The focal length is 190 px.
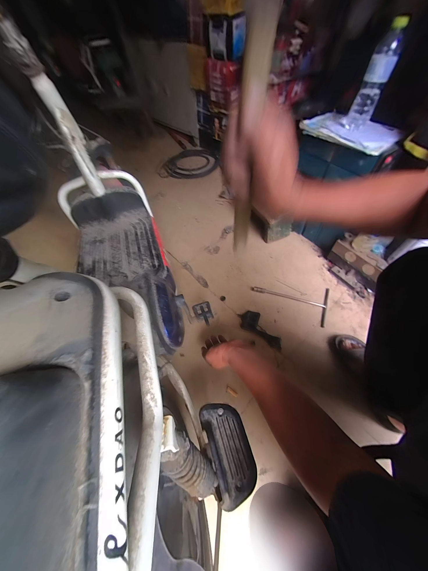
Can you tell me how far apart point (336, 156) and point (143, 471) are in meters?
0.958

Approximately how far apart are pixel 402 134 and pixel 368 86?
19.3cm

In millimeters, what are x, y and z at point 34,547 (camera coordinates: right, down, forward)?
(-79, 116, 86)

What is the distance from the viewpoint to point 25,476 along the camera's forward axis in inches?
3.73

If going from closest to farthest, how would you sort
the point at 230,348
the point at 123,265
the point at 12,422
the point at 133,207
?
the point at 12,422, the point at 230,348, the point at 123,265, the point at 133,207

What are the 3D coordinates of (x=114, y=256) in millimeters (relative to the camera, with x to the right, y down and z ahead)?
(-290, -85, 565)

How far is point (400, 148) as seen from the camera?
639 mm

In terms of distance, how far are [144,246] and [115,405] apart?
1.638ft

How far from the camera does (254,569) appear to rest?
24.12 inches

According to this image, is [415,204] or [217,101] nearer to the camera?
[415,204]

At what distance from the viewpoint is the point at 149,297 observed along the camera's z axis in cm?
39.5

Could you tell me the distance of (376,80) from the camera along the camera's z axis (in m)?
0.609

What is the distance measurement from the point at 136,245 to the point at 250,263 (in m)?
0.515

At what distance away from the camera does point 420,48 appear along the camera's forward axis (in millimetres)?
657

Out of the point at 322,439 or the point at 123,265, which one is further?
the point at 123,265

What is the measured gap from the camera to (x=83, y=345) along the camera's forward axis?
16.1cm

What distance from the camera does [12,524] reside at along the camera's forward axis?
0.084m

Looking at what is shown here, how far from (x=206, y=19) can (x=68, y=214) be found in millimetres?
1136

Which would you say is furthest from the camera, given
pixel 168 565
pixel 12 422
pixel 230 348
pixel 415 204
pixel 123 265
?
pixel 123 265

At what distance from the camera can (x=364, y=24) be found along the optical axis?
44.15 inches

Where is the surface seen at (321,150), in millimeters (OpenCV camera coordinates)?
(393, -492, 713)

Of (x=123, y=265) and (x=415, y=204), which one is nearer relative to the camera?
(x=415, y=204)

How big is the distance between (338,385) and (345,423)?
0.342 ft
